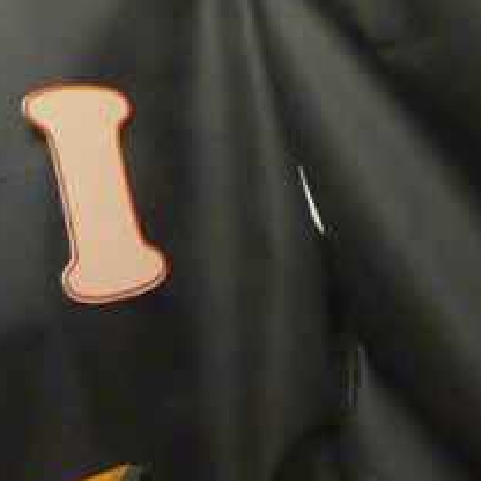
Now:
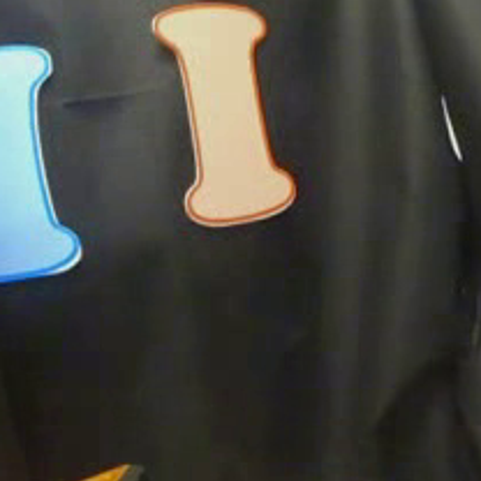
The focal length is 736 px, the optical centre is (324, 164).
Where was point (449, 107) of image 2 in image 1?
[309, 180]
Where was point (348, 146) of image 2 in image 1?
[214, 222]
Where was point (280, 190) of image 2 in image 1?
[152, 267]
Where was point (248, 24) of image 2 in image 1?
[113, 104]
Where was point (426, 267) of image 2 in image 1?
[297, 332]
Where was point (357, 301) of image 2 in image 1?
[233, 370]
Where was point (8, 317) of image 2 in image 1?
out of view
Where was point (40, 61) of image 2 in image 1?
out of view
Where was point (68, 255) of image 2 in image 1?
out of view
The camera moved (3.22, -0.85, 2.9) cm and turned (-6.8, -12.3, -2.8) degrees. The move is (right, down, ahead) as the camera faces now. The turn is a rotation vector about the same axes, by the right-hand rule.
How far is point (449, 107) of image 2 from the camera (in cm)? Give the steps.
Same point in image 1: (309, 180)
Lens distortion: too large to triangulate
Depth by eye ≈ 100.6 cm
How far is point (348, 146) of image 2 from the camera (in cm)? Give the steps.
Same point in image 1: (214, 222)
Lens distortion: too large to triangulate
Depth by eye ≈ 101.0 cm
